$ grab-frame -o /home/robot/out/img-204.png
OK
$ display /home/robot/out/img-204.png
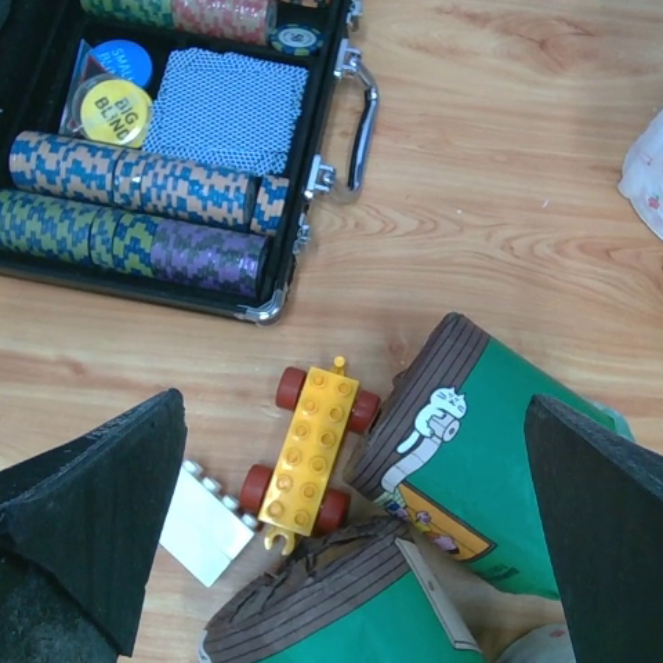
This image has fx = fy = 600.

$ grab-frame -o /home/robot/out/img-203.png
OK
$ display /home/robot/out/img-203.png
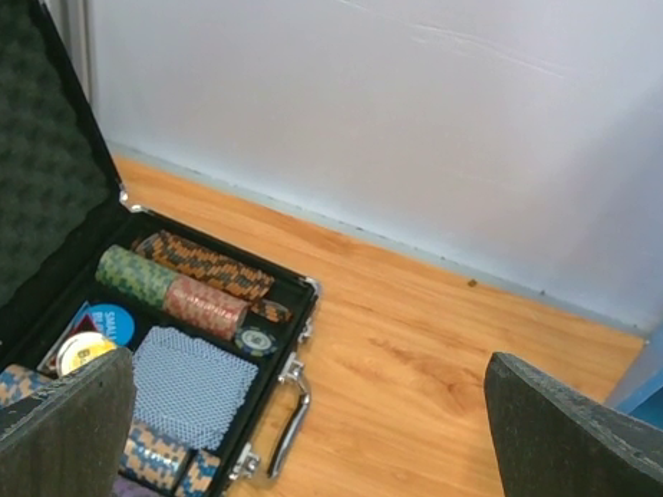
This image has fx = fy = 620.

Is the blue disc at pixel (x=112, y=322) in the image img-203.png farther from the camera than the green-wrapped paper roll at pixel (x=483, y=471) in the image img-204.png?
Yes
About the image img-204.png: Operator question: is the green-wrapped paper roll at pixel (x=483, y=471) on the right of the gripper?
Yes
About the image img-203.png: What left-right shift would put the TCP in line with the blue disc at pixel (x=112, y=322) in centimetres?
17.7 centimeters to the left
